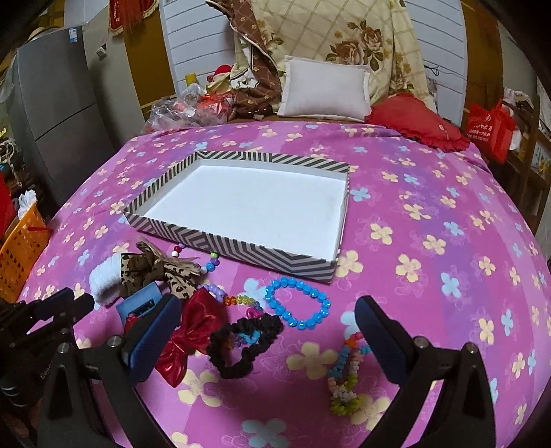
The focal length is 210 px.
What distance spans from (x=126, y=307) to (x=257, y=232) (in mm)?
196

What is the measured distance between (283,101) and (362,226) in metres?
0.787

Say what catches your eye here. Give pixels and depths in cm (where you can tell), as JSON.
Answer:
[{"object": "blue bead bracelet", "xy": [299, 303]}, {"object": "plastic bag", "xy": [182, 110], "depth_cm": 84.7}, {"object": "red bow", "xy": [193, 327], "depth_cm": 17.7}, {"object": "multicoloured bead bracelet", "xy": [344, 375]}, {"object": "empty striped box", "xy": [240, 249], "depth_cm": 22.6}, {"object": "black scrunchie", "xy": [240, 340], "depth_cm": 18.5}]

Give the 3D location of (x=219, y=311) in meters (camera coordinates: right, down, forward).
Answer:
(-0.045, 0.073, 0.191)

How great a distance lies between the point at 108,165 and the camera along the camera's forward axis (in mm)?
598

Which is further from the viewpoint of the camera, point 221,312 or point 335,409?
point 221,312

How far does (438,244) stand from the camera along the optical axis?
23.4cm

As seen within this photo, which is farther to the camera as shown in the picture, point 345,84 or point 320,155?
point 345,84

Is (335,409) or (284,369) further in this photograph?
(284,369)

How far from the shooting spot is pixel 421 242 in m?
0.242

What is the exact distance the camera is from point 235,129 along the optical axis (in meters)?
0.641

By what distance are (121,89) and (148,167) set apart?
4.258 feet

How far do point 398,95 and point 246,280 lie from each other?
101.5 centimetres

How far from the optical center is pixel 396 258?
0.760ft

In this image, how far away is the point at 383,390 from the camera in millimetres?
132

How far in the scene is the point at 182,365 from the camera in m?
0.167

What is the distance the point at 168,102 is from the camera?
79.5 centimetres

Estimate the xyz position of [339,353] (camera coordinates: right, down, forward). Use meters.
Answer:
(0.069, 0.111, 0.167)
